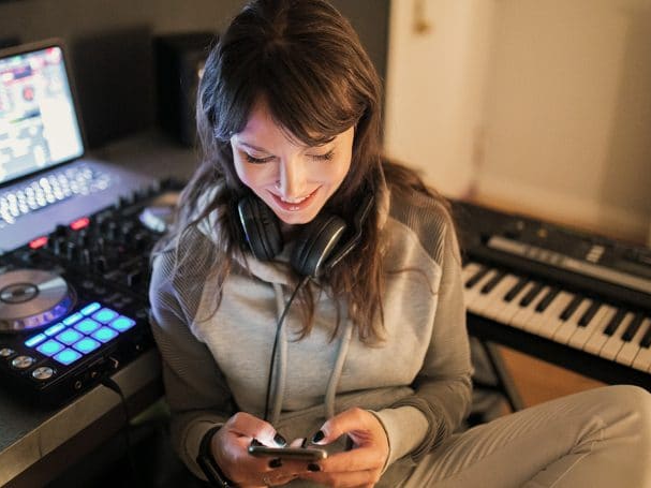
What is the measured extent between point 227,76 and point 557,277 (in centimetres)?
85

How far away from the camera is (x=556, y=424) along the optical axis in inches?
42.2

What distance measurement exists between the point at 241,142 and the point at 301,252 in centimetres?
19

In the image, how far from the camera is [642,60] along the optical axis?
2640 millimetres

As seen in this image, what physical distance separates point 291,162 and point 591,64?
85.5 inches

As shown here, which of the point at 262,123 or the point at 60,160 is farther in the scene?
the point at 60,160

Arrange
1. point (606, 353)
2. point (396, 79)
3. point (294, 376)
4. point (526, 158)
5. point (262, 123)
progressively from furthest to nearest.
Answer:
point (526, 158), point (396, 79), point (606, 353), point (294, 376), point (262, 123)

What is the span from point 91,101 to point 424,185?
0.86 meters

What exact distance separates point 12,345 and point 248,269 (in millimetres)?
338

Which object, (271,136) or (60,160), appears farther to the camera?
(60,160)

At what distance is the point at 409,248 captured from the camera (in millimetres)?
1098

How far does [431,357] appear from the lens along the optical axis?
1.15 m

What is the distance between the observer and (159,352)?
1055 millimetres

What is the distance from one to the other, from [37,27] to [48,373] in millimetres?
854

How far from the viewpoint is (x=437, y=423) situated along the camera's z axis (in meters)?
1.09

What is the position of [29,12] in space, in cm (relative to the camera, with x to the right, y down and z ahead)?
(-60, -47, 146)

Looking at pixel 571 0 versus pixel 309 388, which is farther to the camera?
pixel 571 0

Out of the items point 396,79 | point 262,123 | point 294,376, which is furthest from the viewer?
point 396,79

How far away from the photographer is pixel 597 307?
1398mm

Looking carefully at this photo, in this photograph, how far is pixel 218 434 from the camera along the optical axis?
3.26ft

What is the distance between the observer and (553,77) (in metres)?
2.83

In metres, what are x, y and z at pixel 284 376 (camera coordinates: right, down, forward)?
(-0.06, 0.19, 1.07)

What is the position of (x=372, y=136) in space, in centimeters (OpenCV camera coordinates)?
(6, -15, 101)
